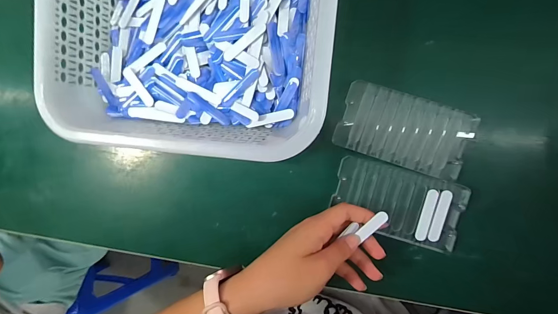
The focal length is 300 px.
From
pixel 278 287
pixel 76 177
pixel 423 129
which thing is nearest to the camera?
pixel 278 287

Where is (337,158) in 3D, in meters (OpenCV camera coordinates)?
(0.060, 0.001, 0.308)

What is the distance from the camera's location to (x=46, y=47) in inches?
10.82

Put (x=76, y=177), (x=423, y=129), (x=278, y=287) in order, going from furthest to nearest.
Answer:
(x=76, y=177) → (x=423, y=129) → (x=278, y=287)

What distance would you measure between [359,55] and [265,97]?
10.7 cm

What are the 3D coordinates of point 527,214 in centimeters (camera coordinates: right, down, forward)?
(25.5, 5.9, 30.6)

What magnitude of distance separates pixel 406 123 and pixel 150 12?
0.944 ft

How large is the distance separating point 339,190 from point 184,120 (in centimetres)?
17.7

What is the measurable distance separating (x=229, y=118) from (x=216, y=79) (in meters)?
0.043

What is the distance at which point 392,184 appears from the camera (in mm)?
297

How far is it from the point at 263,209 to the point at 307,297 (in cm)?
11.5

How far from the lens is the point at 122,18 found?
0.322 meters

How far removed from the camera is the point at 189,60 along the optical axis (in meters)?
0.317

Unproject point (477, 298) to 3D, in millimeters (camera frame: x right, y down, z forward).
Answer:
(196, 139, 295)

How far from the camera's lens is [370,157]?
0.301 m

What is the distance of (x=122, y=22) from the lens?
32.2 cm

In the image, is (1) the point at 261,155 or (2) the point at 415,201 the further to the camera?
(2) the point at 415,201

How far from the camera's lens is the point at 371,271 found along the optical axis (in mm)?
278

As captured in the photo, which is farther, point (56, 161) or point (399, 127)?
point (56, 161)

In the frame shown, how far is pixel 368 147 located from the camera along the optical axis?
300mm

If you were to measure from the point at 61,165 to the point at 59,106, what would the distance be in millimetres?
122

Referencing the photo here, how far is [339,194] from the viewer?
308mm

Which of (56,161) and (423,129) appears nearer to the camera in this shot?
(423,129)
